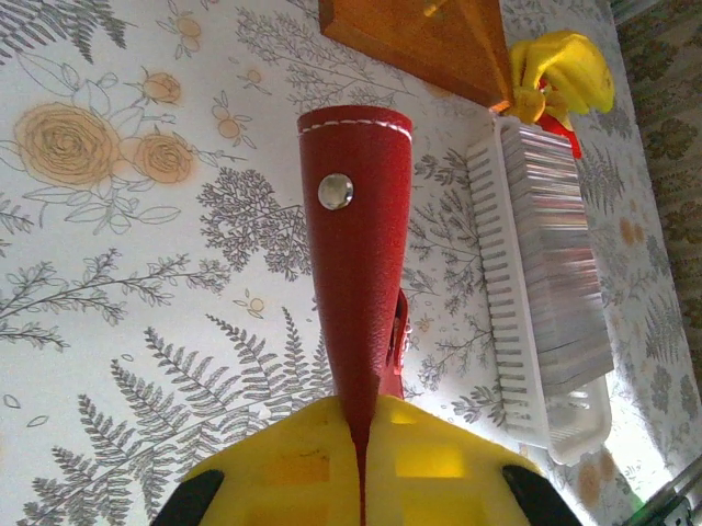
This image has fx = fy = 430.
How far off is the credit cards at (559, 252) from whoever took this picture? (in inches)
13.0 in.

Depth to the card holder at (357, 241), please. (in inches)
I'd say 3.0 in.

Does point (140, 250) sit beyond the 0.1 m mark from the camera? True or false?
True.

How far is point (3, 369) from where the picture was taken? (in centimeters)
That's 16.7 cm.

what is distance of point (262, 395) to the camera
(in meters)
Somewhere near 0.227 m.

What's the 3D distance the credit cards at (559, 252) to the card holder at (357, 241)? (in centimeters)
My estimate is 29.9 cm.

